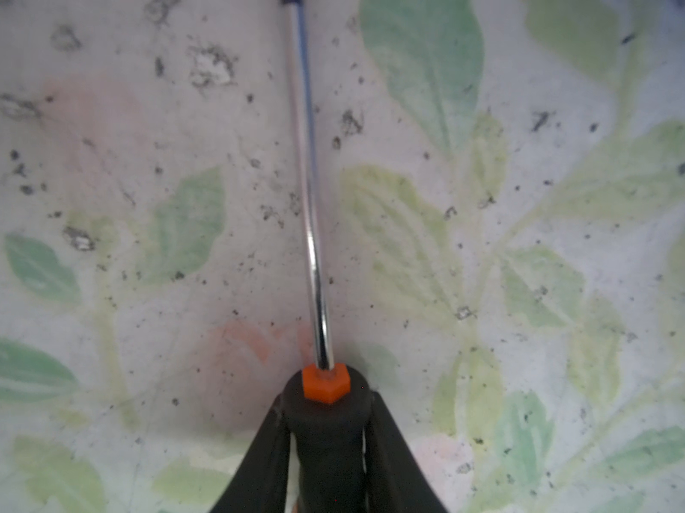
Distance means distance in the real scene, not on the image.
d(the point at [587, 266], the point at [29, 67]): 0.17 m
d(the point at [77, 449], the point at [316, 402]): 0.08 m
d(the point at [65, 476], the point at [48, 80]): 0.11 m
